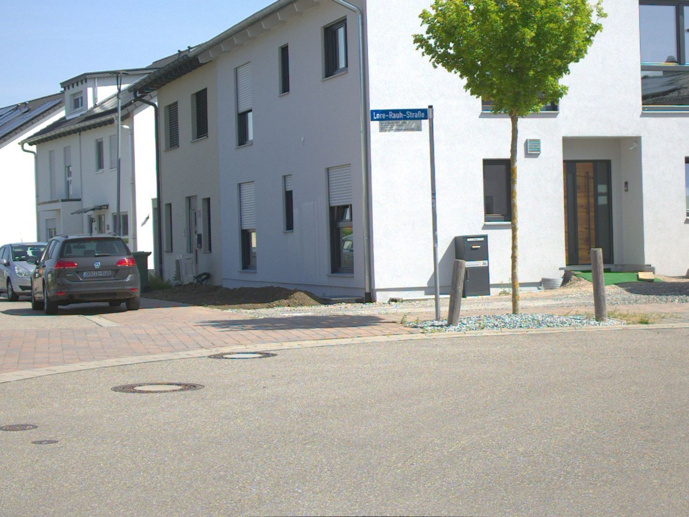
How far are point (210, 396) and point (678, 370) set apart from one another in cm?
481

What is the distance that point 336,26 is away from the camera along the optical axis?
29386mm

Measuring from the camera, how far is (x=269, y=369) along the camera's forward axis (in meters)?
15.2

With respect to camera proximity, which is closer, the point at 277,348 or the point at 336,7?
the point at 277,348

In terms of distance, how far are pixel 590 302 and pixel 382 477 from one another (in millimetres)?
15647

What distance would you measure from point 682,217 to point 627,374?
15.1 m

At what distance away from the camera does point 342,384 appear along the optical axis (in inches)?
545

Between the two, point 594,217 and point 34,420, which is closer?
point 34,420

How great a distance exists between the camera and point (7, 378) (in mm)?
14584

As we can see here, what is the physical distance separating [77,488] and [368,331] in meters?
10.6

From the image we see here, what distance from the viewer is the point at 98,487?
862cm

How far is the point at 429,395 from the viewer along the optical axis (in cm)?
1282

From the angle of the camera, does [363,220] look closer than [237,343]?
No

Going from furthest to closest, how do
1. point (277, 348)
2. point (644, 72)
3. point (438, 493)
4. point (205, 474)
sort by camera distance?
point (644, 72), point (277, 348), point (205, 474), point (438, 493)

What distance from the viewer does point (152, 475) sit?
8.95m

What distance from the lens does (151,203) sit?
51565 millimetres

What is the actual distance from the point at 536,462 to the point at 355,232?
20.4m

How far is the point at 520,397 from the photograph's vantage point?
12764mm

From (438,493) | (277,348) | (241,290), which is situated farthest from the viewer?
(241,290)

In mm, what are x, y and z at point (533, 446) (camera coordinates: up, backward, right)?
(-1268, -9987, 1278)

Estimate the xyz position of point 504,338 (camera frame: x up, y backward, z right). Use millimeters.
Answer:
(-984, -18215, 1976)

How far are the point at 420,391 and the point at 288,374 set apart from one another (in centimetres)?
197

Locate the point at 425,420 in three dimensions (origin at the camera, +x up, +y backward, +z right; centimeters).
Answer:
(-123, -1124, 62)
